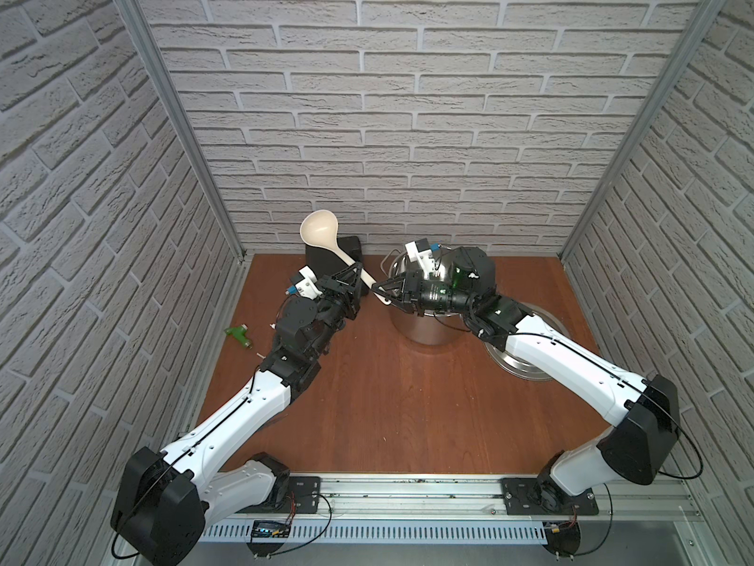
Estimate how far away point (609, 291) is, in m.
1.032
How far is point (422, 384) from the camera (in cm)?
92.9
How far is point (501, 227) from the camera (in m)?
1.187
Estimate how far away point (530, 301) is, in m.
1.080
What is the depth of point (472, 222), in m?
1.169
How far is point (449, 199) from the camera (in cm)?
110.0
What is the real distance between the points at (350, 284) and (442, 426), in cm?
45.7
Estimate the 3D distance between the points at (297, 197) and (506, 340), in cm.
81.7
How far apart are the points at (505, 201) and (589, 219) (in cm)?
27.7
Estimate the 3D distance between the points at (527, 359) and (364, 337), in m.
0.559
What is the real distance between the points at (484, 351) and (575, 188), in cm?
58.3
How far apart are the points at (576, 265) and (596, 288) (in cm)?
14.8
